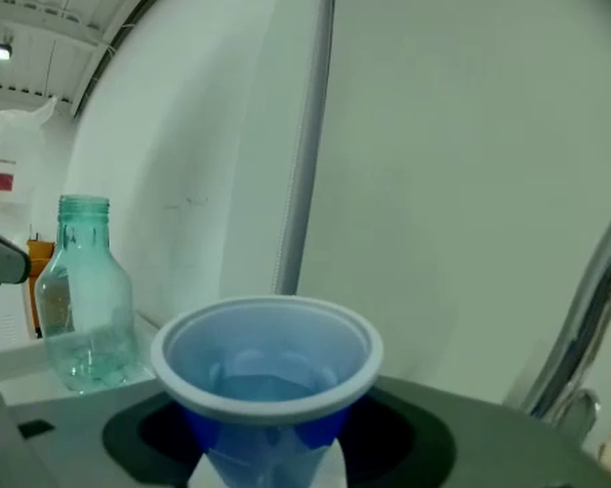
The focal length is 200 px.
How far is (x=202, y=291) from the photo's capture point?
0.700ft

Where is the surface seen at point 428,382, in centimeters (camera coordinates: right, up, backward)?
(18.1, -18.6, -23.3)

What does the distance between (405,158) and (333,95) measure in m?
0.169

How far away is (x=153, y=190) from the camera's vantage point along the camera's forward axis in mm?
281

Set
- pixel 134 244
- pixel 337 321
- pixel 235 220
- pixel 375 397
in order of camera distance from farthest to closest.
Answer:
pixel 134 244 > pixel 235 220 > pixel 337 321 > pixel 375 397

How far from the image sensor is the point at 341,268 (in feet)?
0.976

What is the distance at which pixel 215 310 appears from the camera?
0.274 feet

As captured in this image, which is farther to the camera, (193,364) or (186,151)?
(186,151)

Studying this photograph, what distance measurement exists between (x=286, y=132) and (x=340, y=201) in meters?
0.125

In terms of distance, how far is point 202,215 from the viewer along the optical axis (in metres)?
0.221

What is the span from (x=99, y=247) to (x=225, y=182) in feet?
0.551

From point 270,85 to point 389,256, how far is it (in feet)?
0.896

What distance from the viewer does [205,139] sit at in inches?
9.09

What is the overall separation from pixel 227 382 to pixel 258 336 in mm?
30

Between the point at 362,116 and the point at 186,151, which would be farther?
the point at 362,116

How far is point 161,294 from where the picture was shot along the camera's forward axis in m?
0.251

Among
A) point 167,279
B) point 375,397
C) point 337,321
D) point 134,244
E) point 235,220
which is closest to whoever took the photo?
point 375,397

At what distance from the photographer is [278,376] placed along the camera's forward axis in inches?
3.58

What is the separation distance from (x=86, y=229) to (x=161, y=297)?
0.480 feet

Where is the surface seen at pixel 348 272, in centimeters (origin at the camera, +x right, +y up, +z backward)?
(6.3, -4.1, -29.3)

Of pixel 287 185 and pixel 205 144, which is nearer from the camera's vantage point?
pixel 205 144

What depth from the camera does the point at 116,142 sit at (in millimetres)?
417

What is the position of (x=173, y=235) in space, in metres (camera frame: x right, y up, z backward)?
(-0.182, 0.016, -0.246)
